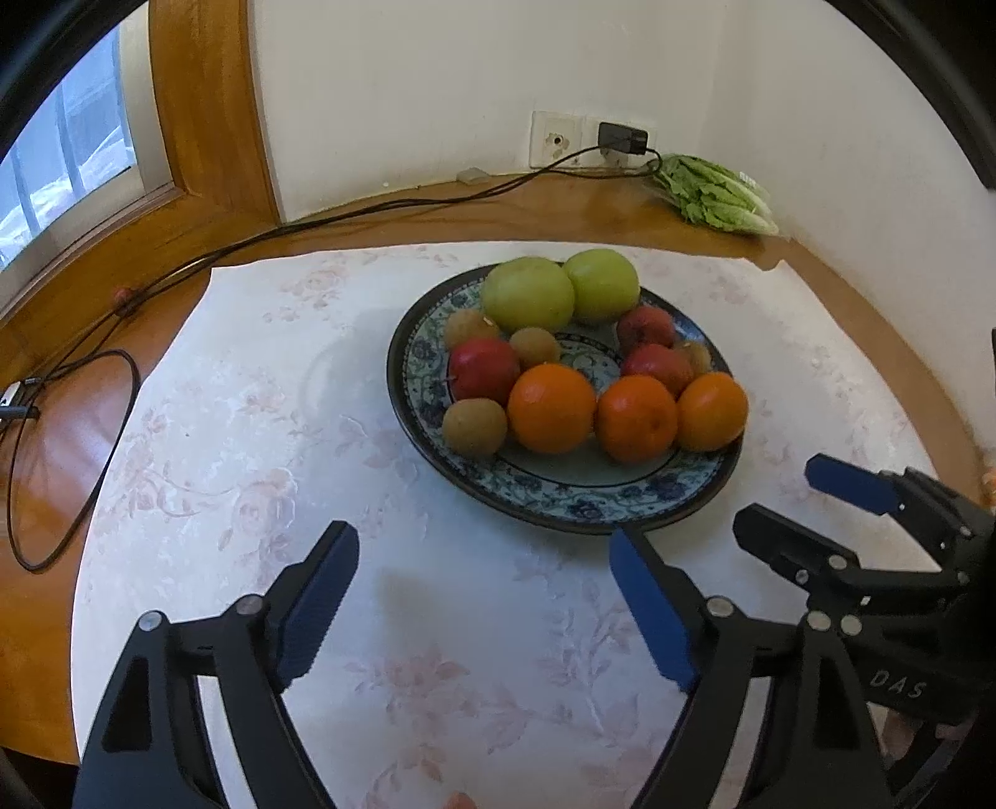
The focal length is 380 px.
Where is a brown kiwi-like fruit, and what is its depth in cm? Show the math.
Position in the image: (475, 425)
Edge pixels: (442, 428), (507, 428)
Apparent size = 507 - 442 = 65 px
Actual size ≈ 2.3 cm
Distance from the camera = focal length × actual size / apparent size = 380 × 2.3 / 65 = 13.4 cm
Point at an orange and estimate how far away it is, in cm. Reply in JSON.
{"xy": [638, 411], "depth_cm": 13.3}
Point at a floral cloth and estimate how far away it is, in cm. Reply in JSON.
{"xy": [485, 664], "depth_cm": 11.0}
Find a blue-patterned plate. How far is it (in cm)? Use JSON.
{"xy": [579, 493], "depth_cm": 14.3}
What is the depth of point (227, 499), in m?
0.138
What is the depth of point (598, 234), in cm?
31.8
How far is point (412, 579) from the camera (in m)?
0.126
